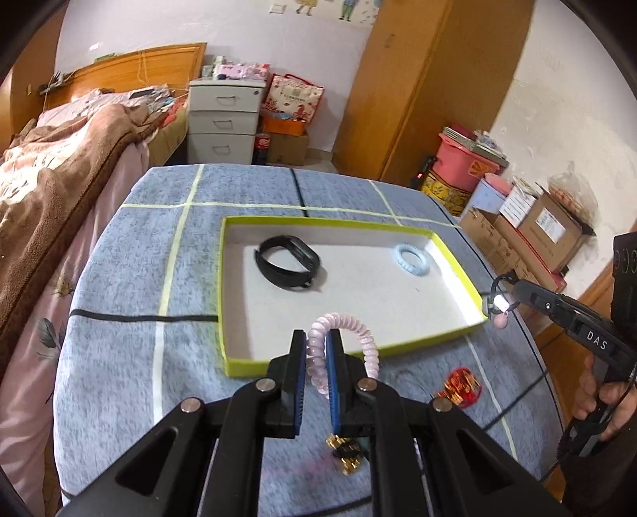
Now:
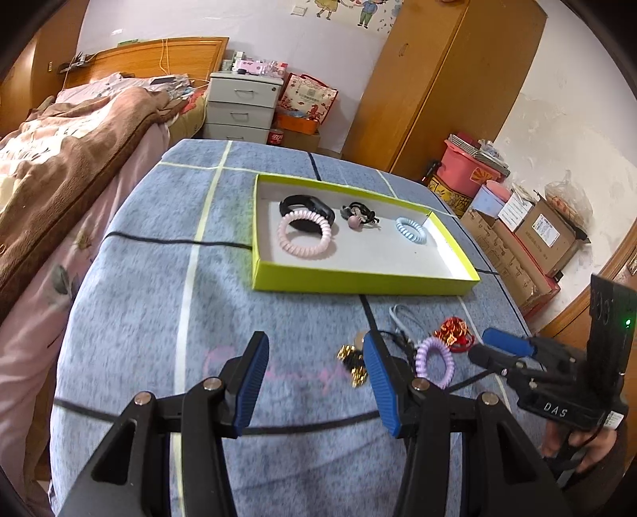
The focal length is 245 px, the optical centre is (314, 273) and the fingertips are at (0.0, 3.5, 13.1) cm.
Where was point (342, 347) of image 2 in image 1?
[331, 436]
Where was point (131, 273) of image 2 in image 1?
[98, 365]
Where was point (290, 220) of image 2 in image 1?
[268, 272]
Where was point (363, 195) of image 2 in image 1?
[353, 225]
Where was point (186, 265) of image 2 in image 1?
[152, 351]
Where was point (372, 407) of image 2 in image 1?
[364, 493]
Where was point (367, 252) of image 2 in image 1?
[361, 298]
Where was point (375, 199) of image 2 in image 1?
[367, 227]
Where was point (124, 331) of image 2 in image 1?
[104, 431]
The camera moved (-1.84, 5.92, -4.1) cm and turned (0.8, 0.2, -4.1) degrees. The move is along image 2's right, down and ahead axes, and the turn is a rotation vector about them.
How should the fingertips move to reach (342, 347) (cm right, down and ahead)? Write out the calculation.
In image 1: (331, 436)
Lens distortion: too large to triangulate
Depth by eye ≈ 18.8 cm
Right of the camera ≈ 2.2 cm
Down from the camera ≈ 5.9 cm
From the fingertips = (right, down, depth) − fingertips = (2.2, 5.9, 18.8) − (0.0, 3.5, 13.1) = (2.2, 2.4, 5.7) cm
Is that point where the fingertips would close? no
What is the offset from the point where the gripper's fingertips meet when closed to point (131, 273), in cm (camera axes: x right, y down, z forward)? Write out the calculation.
In image 1: (98, 365)
Lens distortion: too large to triangulate
Depth by eye ≈ 16.2 cm
Right of the camera ≈ -15.2 cm
Down from the camera ≈ 0.0 cm
From the fingertips = (right, down, depth) − fingertips = (-15.2, 0.0, 16.2) − (0.0, 3.5, 13.1) = (-15.2, -3.5, 3.1) cm
Is that point where the fingertips would close? no
